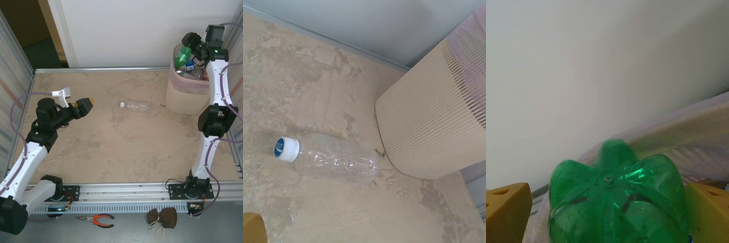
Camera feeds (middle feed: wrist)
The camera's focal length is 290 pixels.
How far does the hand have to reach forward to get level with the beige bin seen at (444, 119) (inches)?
approx. 15 in
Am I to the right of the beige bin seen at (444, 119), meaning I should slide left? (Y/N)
N
